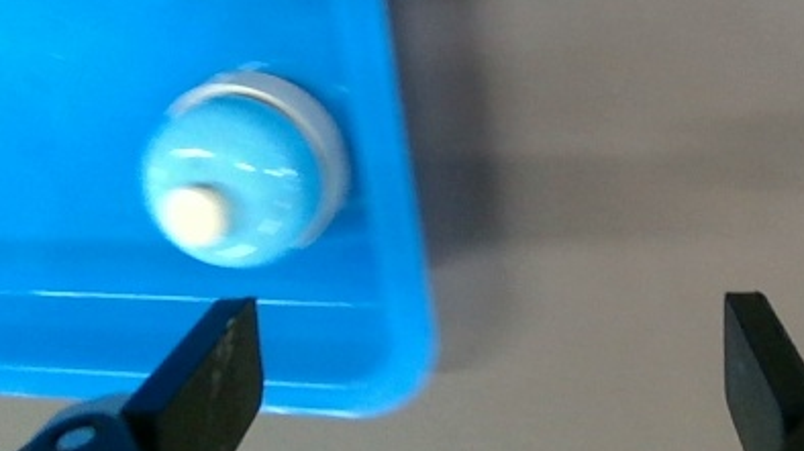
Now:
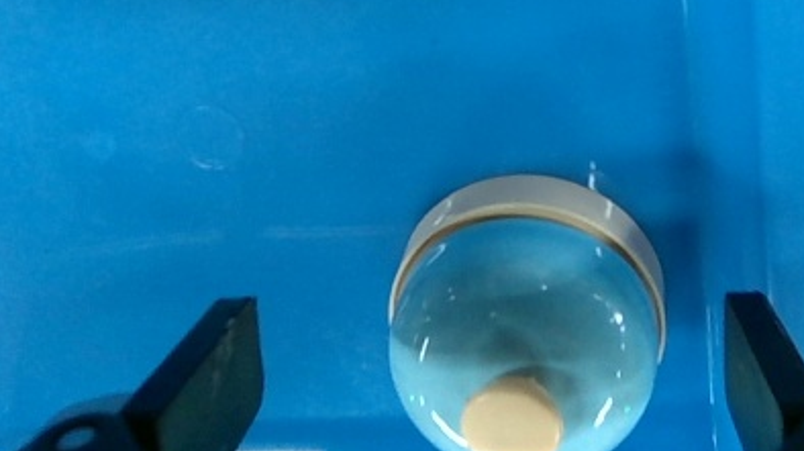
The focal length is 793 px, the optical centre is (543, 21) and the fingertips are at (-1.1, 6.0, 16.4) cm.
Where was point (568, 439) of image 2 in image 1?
[232, 232]
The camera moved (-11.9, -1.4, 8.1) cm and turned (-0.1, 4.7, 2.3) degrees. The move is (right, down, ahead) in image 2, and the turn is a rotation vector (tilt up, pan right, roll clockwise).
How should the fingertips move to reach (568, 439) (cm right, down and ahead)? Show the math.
Match in image 1: (232, 232)
Lens distortion: small
Without the rotation = (232, 232) rotated by (0.1, -4.7, -2.3) degrees = (164, 252)
Shift in x = 164 - 568 = -404 px
Pixels from centre = 164 - 543 = -379 px
Depth = (focal length × move right - pixels from centre × move ahead) / shift = (793 × (-11.9) - (-379) × 8.1) / (-404) = (-9436.7 - (-3069.9)) / (-404) = -6366.8 / (-404) = 15.8 cm
Right of the camera = (x - centre x) × depth / focal length = (568 - 543) × 15.8 / 793 = 0.5 cm
Down from the camera = (y - centre y) × depth / focal length = (439 - 21) × 15.8 / 793 = 8.3 cm
From the fingertips = (right, down, depth) - fingertips = (0.5, 8.3, 15.8) - (-1.1, 6.0, 16.4) = (1.6, 2.3, -0.6) cm
Is that point where the fingertips would close? no
